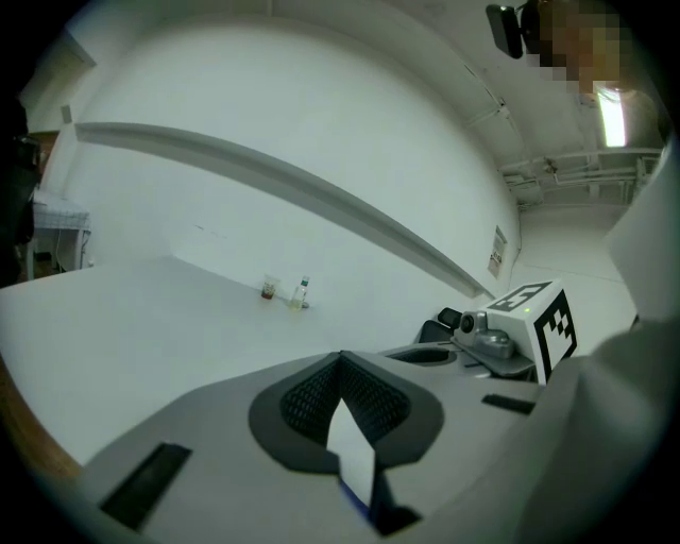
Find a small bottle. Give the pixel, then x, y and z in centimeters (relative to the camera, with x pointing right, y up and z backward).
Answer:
(303, 292), at (-20.5, -11.1, -86.4)

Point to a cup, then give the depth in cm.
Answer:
(271, 290), 85.5 cm

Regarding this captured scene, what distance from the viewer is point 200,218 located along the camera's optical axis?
765 mm

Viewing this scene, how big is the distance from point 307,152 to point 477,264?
179.3cm

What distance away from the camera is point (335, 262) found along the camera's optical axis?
1.052m

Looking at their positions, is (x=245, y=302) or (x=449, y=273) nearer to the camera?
(x=245, y=302)

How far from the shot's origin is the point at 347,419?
0.966ft

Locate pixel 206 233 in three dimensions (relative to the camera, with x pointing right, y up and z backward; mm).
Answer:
(-809, 239, -791)

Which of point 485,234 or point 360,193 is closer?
point 360,193

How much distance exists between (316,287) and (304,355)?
0.570 metres

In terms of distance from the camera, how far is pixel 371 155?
0.872 meters

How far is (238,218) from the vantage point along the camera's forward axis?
0.840 meters

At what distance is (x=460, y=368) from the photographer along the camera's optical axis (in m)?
0.094

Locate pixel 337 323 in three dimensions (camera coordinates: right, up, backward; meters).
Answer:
(-0.024, -0.367, -1.123)

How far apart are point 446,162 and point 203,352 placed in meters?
1.861

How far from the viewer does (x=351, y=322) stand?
1157mm

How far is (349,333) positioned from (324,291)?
387 mm

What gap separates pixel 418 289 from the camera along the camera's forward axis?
131.1 cm

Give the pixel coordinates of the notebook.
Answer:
[356,462]
